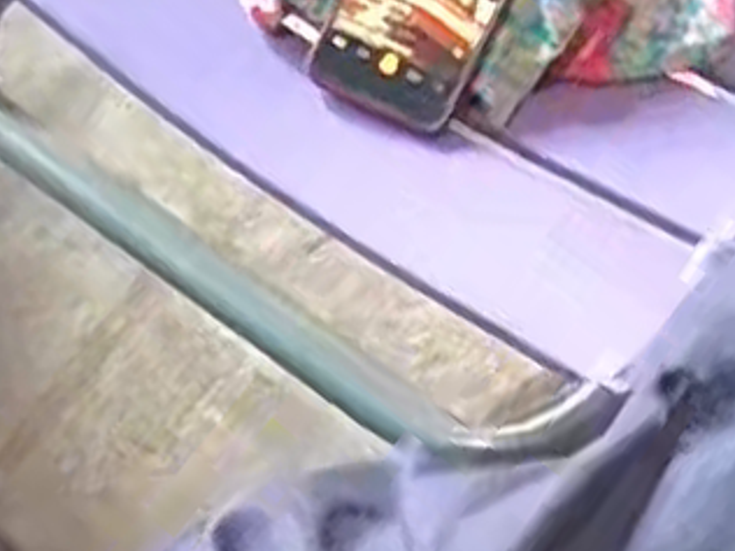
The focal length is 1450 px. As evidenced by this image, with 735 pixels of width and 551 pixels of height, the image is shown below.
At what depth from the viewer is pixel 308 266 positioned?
3.826 feet

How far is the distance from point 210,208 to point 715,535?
39.03 inches

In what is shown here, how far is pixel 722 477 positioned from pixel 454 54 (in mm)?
485

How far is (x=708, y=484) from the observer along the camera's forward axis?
0.213 m

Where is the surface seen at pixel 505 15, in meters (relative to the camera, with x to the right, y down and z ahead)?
(0.065, -0.123, 0.684)

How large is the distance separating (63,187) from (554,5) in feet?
0.845

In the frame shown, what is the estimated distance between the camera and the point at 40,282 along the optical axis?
1.142m

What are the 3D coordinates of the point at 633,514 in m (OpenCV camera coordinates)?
(0.040, 0.036, 0.215)

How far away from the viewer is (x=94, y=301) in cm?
115.1

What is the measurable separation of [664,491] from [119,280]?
971 millimetres

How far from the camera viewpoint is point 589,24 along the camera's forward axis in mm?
694

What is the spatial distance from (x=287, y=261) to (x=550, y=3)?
519 mm

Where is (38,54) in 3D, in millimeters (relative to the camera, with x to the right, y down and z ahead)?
(-282, -190, 1268)

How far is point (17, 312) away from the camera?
3.747ft

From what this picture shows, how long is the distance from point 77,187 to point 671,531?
1.838ft

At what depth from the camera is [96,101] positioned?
1.286 m

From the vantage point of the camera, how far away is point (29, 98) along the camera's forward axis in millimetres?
1251

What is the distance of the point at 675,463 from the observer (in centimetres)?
21.7
